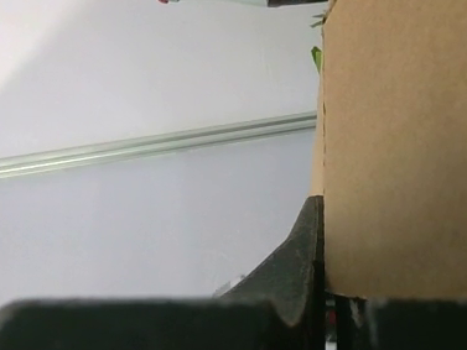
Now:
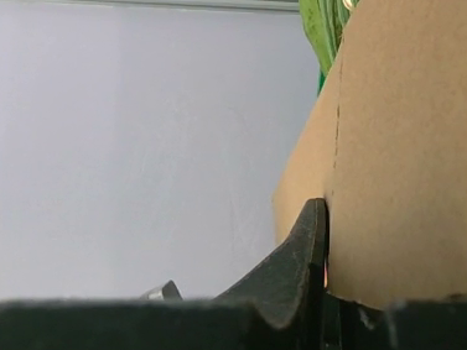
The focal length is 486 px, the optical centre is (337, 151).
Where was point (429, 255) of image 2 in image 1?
moved
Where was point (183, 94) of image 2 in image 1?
[243, 216]
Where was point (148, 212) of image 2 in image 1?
hidden
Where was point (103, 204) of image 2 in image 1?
hidden
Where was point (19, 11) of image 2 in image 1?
[99, 172]
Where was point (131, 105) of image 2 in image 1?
[199, 235]
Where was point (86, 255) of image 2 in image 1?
out of view
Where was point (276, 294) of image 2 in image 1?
on the gripper
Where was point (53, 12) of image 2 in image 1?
[127, 168]
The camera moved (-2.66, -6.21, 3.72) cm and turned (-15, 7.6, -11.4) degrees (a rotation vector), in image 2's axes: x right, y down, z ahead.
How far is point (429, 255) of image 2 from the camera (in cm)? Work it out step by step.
Match in image 1: it moved, so can't triangulate
Depth ≈ 6.8 cm
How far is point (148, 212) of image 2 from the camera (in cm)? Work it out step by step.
Match in image 1: hidden, so can't triangulate
Depth ≈ 79.4 cm
